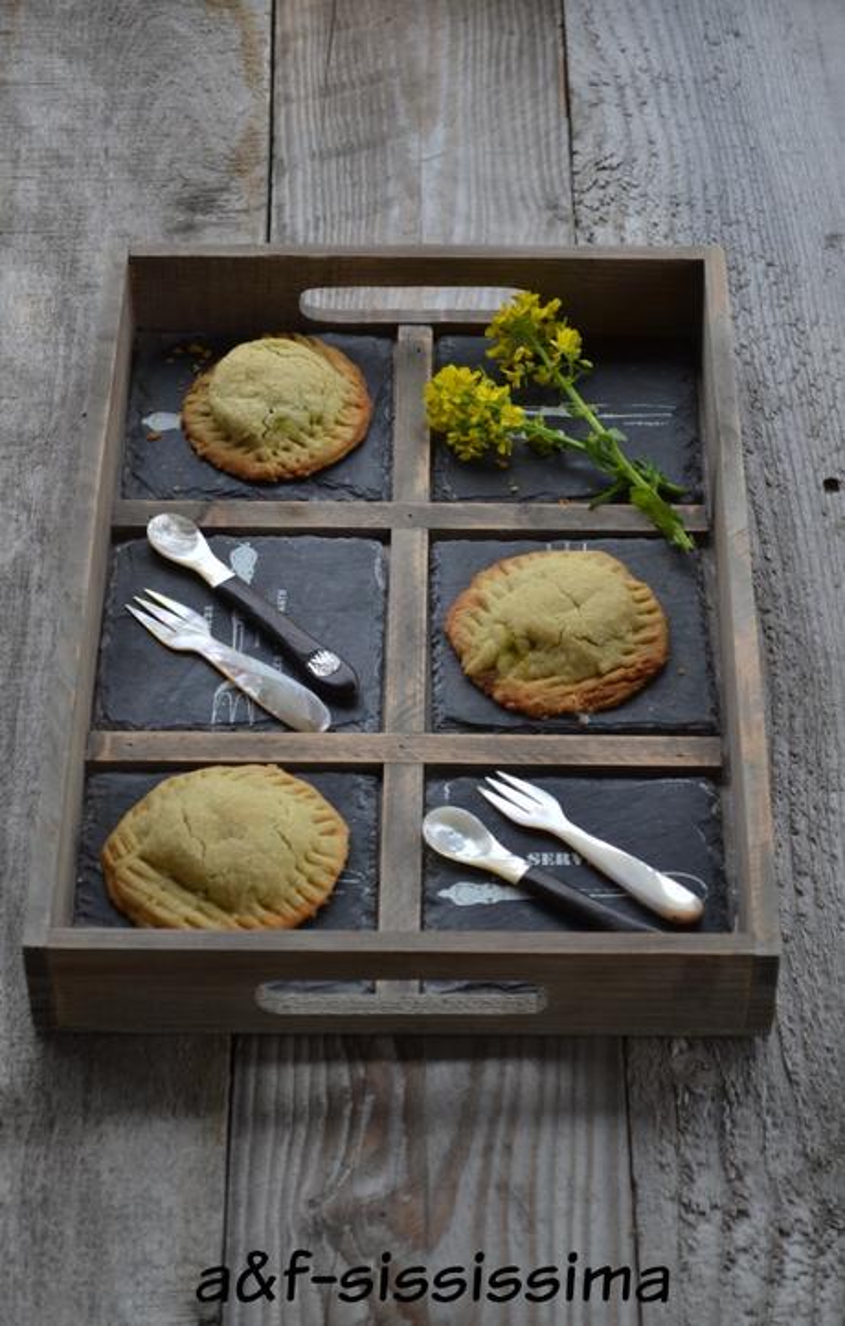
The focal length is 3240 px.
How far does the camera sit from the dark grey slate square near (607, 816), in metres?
1.111 m.
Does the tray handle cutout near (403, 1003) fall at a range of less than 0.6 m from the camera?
no
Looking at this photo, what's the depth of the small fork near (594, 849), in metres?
Around 1.094 m.
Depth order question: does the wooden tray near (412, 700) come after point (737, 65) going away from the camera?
no
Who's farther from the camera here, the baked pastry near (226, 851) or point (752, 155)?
Point (752, 155) is deeper.
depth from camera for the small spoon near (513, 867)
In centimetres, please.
Close to 108.9 cm.
